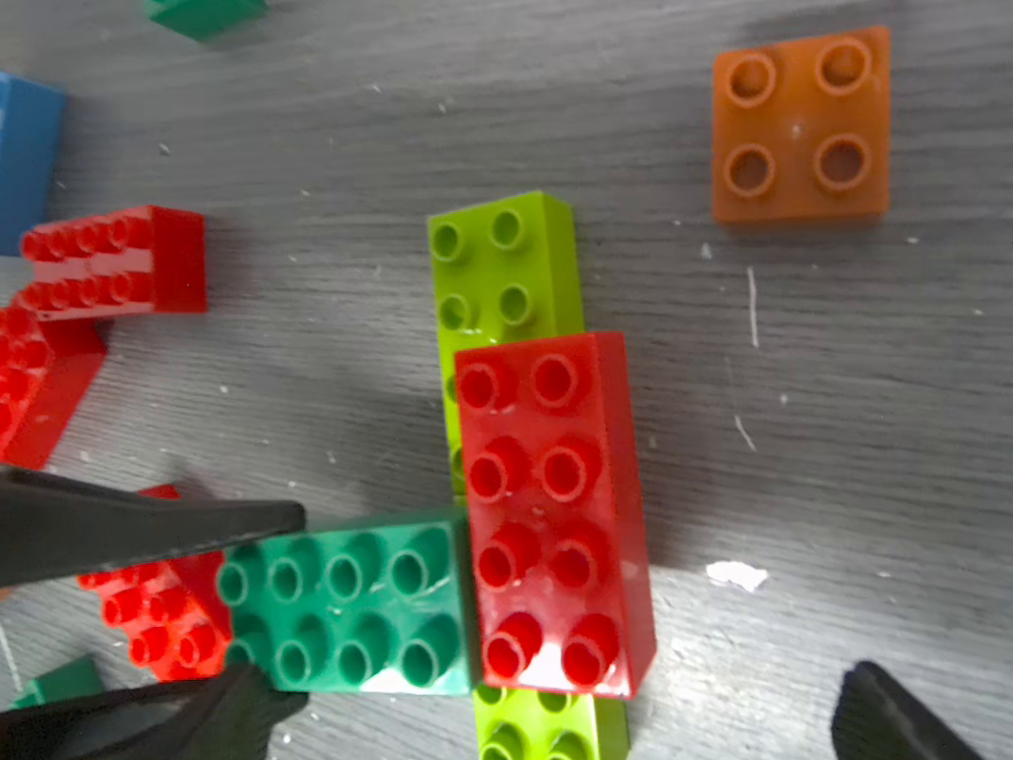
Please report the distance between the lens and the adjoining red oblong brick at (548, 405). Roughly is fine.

12 cm

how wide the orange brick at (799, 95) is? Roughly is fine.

3 cm

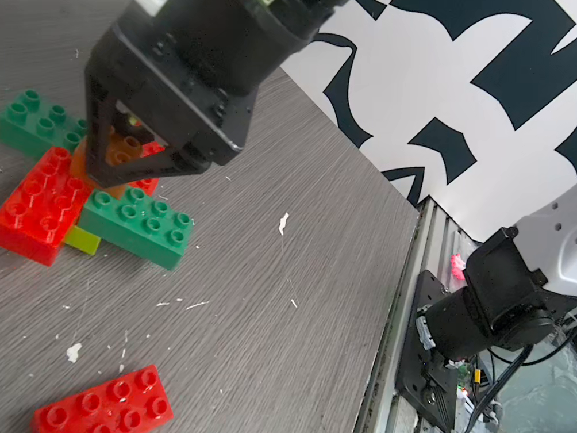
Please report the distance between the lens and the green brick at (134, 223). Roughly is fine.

24 cm

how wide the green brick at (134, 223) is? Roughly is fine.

4 cm

